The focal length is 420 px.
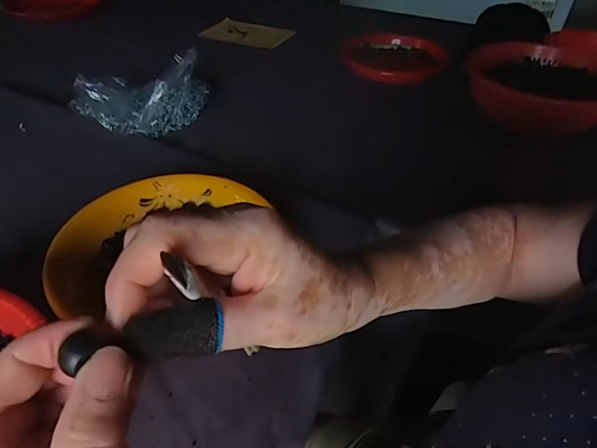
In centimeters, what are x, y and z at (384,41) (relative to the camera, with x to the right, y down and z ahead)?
(20.1, -42.5, 97.0)

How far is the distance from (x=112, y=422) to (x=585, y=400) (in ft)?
0.72

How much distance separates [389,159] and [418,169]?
8.3 cm

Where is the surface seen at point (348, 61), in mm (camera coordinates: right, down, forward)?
(101, -327, 839)

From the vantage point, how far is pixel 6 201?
534mm

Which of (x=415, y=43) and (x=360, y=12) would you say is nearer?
(x=415, y=43)

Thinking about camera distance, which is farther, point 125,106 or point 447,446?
point 125,106

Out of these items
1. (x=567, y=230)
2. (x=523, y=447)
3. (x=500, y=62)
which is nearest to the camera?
(x=523, y=447)

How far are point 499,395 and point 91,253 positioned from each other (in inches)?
16.01

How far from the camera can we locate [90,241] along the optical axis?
1.505 ft

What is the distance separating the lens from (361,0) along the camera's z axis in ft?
6.37

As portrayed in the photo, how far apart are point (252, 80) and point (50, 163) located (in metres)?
0.47

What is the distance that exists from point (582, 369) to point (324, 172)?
2.799ft

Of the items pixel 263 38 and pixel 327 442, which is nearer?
pixel 327 442

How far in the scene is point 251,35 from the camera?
1047mm

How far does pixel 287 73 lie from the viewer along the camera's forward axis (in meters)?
0.89

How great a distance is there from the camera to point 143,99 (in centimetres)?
74.7

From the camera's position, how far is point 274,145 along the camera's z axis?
1015mm

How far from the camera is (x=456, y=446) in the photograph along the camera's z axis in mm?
297

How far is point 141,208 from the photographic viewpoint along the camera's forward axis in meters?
0.51

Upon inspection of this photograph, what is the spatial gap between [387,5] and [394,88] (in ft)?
4.95

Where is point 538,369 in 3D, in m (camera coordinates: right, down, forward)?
(0.144, 0.088, 0.250)

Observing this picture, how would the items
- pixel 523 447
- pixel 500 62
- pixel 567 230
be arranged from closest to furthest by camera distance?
pixel 523 447
pixel 567 230
pixel 500 62
